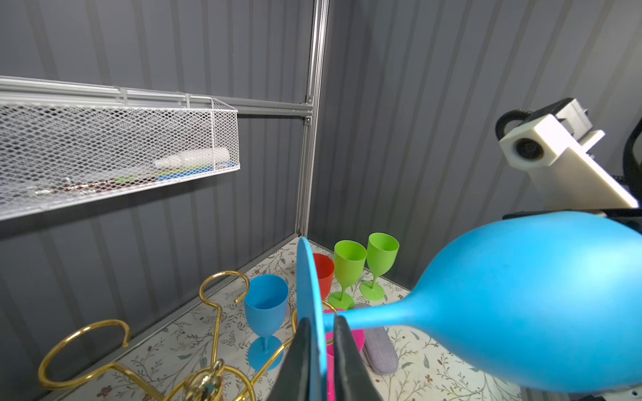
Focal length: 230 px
fingertip approach distance the blue goblet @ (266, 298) (centimetres) = 27.3
sideways alignment to the blue goblet (centimetres; count left as positive) = +11.0
